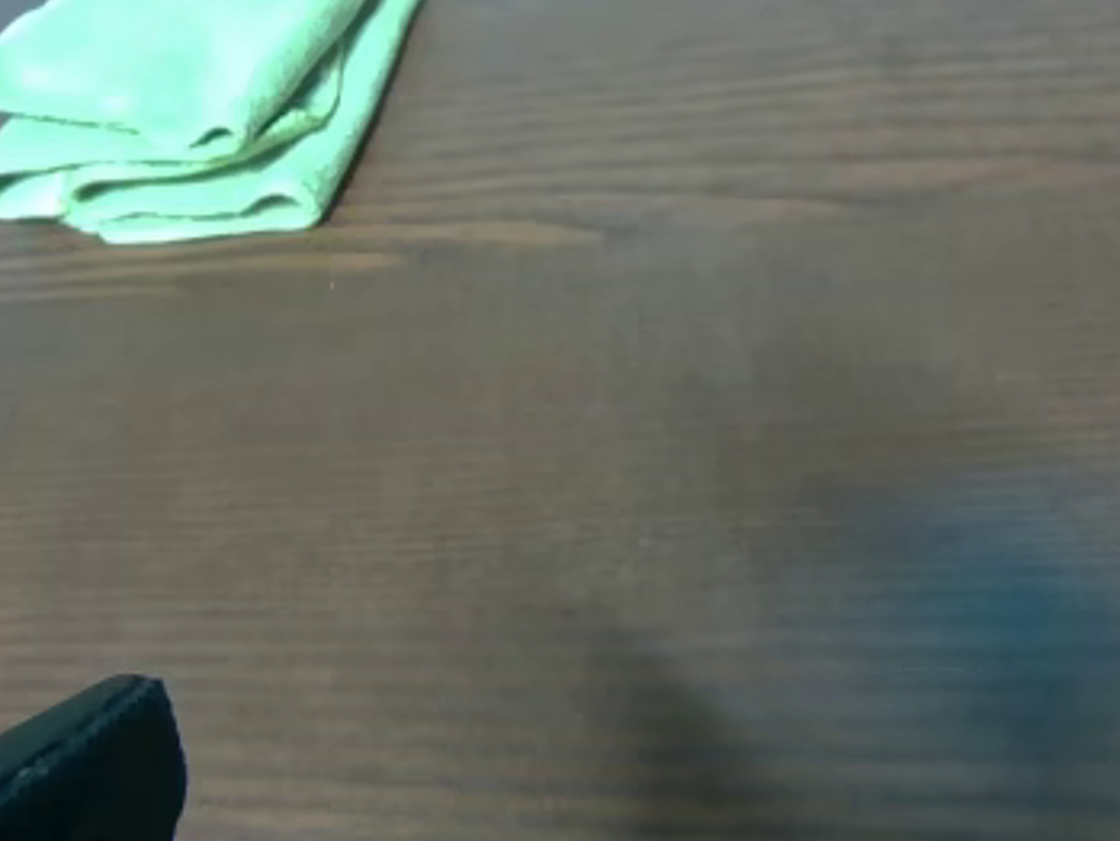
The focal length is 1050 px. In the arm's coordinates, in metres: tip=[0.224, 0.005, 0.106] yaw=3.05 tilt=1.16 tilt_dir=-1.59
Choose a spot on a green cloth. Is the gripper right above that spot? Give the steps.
Green cloth: pixel (184, 81)
Where the gripper would land: below the picture
Error right in the picture: about -0.174 m
Error up in the picture: about 0.267 m
Picture right, in the arm's axes = (cos(yaw), sin(yaw)) = (cos(3.05), sin(3.05)) = (-0.996, 0.091)
Picture up, in the arm's axes = (-sin(yaw), cos(yaw)) = (-0.091, -0.996)
Move = error right * picture right + error up * picture up = -0.174 * (-0.996, 0.091) + 0.267 * (-0.091, -0.996) = (0.149, -0.282) m
Goal = tip + move = (0.224, 0.005) + (0.149, -0.282) = (0.373, -0.277) m
Distance to move = sqrt(0.149^2 + (-0.282)^2) = 0.319 m
Lined up (within 0.02 m)? 0.319 >= 0.02, so no
